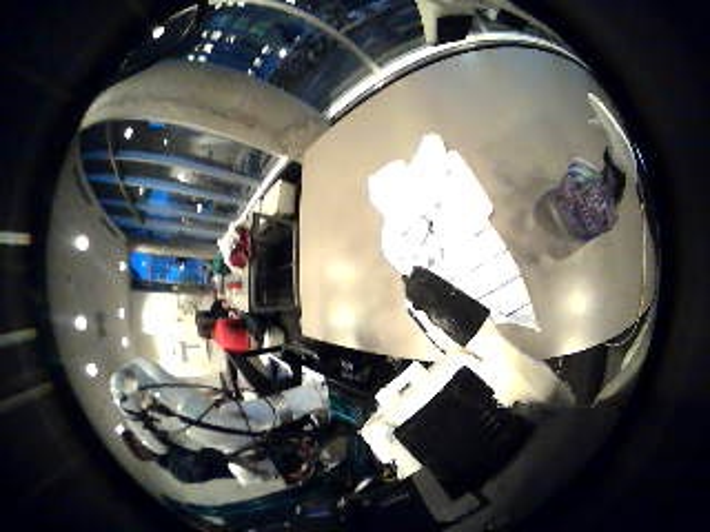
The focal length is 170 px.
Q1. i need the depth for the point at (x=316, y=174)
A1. 715 mm or so.

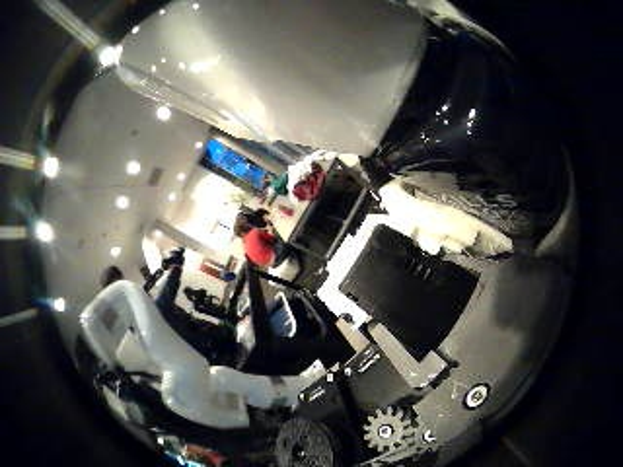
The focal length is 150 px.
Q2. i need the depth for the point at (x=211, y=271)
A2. 4748 mm or so.

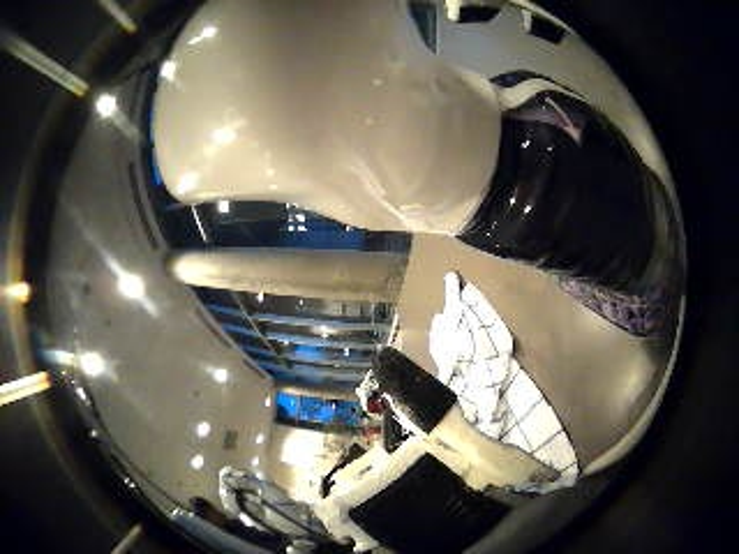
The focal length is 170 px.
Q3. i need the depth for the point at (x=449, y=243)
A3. 459 mm or so.

